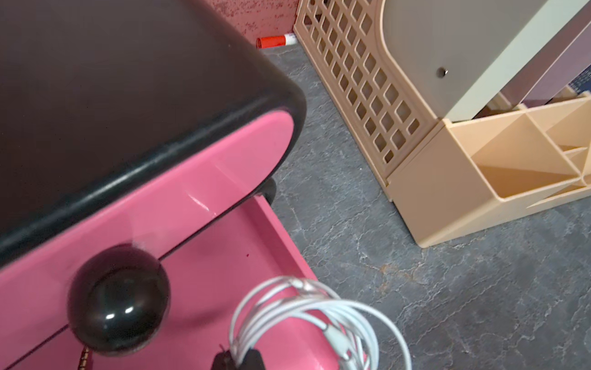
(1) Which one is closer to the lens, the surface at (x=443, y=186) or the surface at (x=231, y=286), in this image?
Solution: the surface at (x=231, y=286)
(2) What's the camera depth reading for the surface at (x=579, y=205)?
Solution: 40.5 cm
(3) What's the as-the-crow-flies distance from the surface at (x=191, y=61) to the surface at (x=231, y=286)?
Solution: 12.2 cm
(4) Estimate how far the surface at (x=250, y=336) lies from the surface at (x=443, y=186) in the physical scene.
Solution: 22.7 cm
